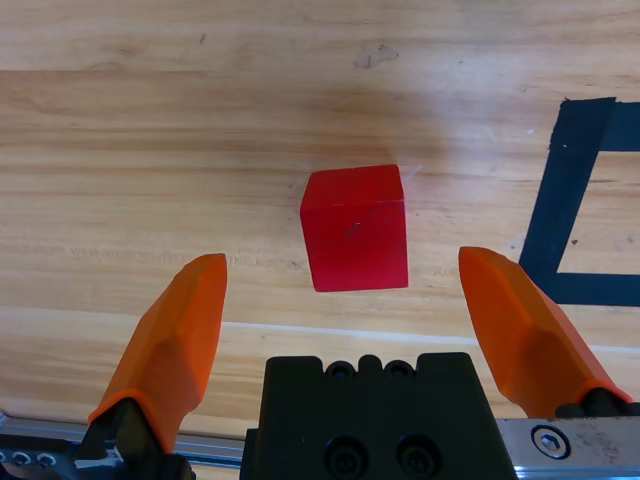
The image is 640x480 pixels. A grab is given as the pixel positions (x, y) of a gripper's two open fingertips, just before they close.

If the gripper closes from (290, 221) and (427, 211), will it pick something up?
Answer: Yes

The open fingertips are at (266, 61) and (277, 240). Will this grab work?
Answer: No

